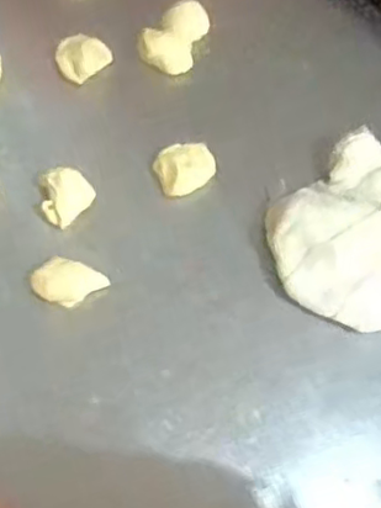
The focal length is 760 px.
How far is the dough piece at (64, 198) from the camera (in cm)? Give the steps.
Edges: (65, 166), (65, 230)
Real span ≈ 5.1 cm
Apparent span = 230 − 166 = 64 px
Distance = focal length × real span ÷ apparent span = 760 × 5.1 ÷ 64 = 60.6 cm
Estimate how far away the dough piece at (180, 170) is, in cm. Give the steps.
Edges: (152, 170), (217, 170)
Real span ≈ 5.2 cm
Apparent span = 217 − 152 = 65 px
Distance = focal length × real span ÷ apparent span = 760 × 5.2 ÷ 65 = 60.8 cm
